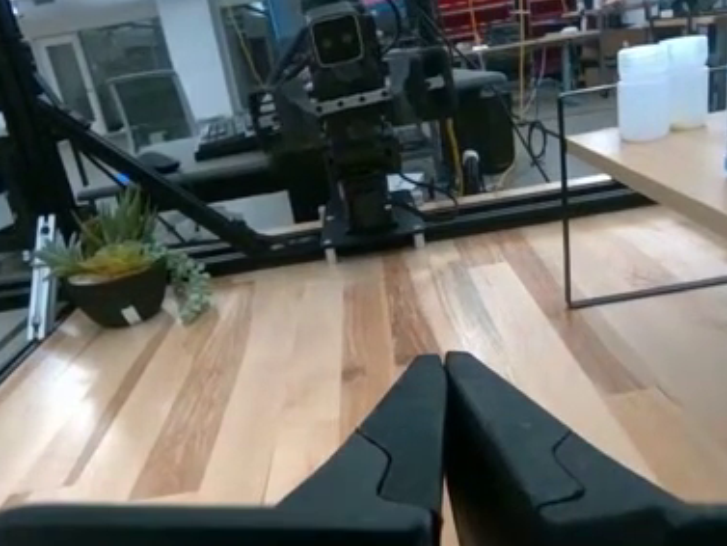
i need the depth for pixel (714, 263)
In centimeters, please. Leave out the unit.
57.1

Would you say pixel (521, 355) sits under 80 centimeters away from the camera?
Yes.

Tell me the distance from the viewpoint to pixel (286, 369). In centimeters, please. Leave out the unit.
52.0

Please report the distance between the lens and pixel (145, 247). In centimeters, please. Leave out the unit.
68.7

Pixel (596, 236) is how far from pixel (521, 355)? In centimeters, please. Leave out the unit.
27.5

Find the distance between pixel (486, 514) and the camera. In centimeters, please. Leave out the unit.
7.4

